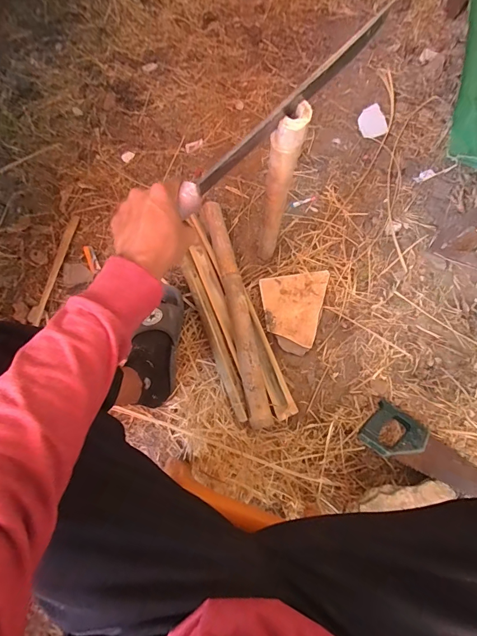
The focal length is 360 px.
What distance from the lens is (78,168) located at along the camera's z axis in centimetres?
87.2

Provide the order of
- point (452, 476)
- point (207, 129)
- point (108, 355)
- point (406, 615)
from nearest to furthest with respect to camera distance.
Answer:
point (108, 355) < point (406, 615) < point (452, 476) < point (207, 129)

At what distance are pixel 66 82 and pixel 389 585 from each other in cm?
122.2

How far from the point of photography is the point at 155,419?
0.72 metres

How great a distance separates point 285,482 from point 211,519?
0.30m

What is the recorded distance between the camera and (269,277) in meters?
0.77

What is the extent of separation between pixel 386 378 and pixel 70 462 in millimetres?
613

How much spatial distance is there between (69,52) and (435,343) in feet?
3.80

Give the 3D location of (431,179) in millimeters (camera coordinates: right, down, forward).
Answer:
(459, -327, 850)

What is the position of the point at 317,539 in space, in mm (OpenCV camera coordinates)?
(98, 275, 445)

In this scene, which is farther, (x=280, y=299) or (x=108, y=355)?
(x=280, y=299)

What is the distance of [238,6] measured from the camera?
100.1 cm

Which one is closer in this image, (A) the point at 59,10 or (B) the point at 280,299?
(B) the point at 280,299

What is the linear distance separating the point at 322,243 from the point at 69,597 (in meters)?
0.73

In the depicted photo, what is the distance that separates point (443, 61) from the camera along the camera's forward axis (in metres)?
0.92

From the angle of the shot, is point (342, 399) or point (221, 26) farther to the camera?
point (221, 26)

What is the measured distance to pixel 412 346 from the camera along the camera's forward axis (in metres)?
0.74

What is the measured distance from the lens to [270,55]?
947mm

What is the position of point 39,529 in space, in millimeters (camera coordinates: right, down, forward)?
(-137, 146, 247)

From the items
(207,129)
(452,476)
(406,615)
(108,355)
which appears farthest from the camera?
(207,129)

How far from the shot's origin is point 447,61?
915mm

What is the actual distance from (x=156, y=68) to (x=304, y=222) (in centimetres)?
57.8

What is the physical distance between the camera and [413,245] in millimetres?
798
